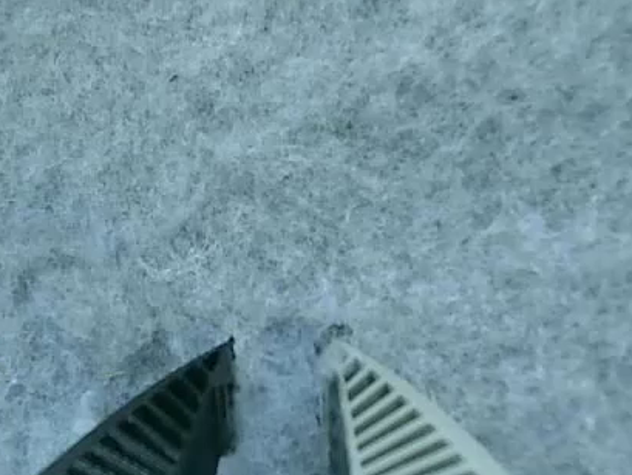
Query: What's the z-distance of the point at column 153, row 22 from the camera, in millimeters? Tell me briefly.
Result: The z-distance from the camera to the point at column 153, row 22 is 141 millimeters.
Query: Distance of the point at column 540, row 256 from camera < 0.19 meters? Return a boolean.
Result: True
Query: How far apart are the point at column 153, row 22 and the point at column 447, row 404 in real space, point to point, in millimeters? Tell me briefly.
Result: The point at column 153, row 22 and the point at column 447, row 404 are 93 millimeters apart.
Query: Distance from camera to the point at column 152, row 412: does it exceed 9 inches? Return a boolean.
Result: False
